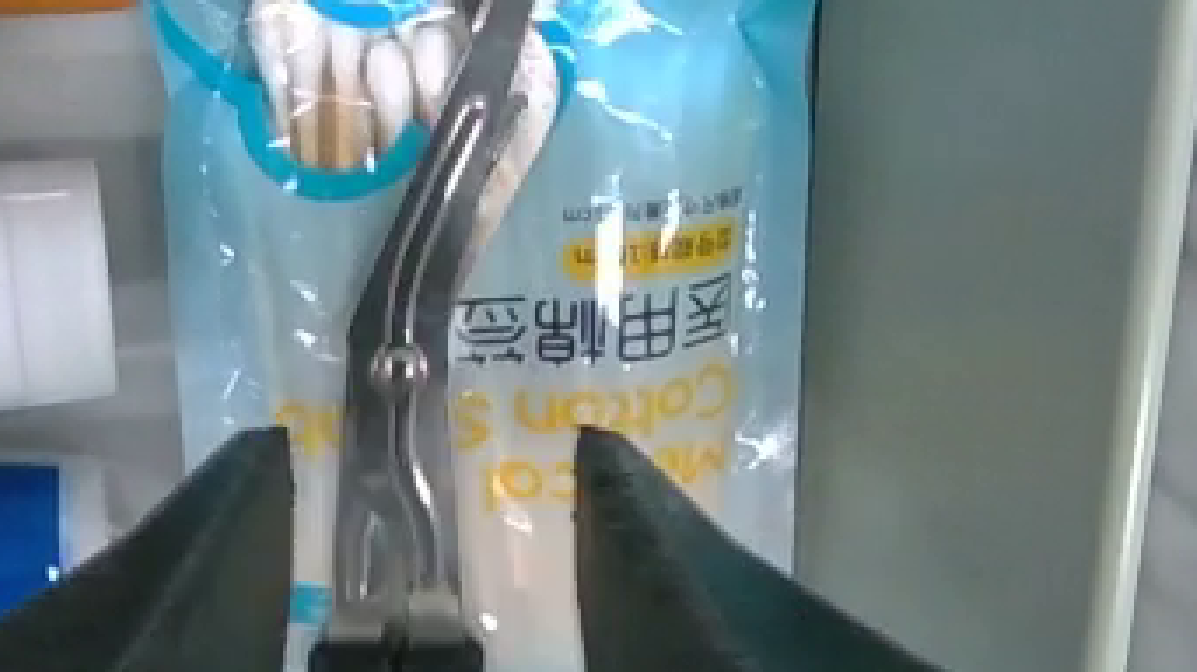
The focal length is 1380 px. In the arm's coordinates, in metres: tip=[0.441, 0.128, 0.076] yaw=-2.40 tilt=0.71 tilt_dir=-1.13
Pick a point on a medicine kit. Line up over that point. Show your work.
Medicine kit: at (1160, 393)
Where the gripper would land: (364, 373)
Error right in the picture ≈ 0.078 m
Error up in the picture ≈ 0.008 m
Picture right, in the arm's axes = (cos(yaw), sin(yaw)) = (cos(-2.40), sin(-2.40)) = (-0.737, -0.675)
Picture up, in the arm's axes = (-sin(yaw), cos(yaw)) = (0.675, -0.737)
Move = error right * picture right + error up * picture up = 0.078 * (-0.737, -0.675) + 0.008 * (0.675, -0.737) = (-0.052, -0.059) m
Goal = tip + move = (0.441, 0.128) + (-0.052, -0.059) = (0.389, 0.069) m
Length of the move = sqrt((-0.052)^2 + (-0.059)^2) = 0.079 m
Lined up to begin with (within 0.02 m)? 0.079 >= 0.02, so no
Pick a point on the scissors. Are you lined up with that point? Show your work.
Scissors: at (397, 659)
Where the gripper would land: (364, 373)
Error right in the picture ≈ 0.005 m
Error up in the picture ≈ -0.044 m
Picture right, in the arm's axes = (cos(yaw), sin(yaw)) = (cos(-2.40), sin(-2.40)) = (-0.737, -0.675)
Picture up, in the arm's axes = (-sin(yaw), cos(yaw)) = (0.675, -0.737)
Move = error right * picture right + error up * picture up = 0.005 * (-0.737, -0.675) + (-0.044) * (0.675, -0.737) = (-0.033, 0.029) m
Goal = tip + move = (0.441, 0.128) + (-0.033, 0.029) = (0.408, 0.157) m
Length of the move = sqrt((-0.033)^2 + 0.029^2) = 0.044 m
Lined up (within 0.02 m)? 0.044 >= 0.02, so no
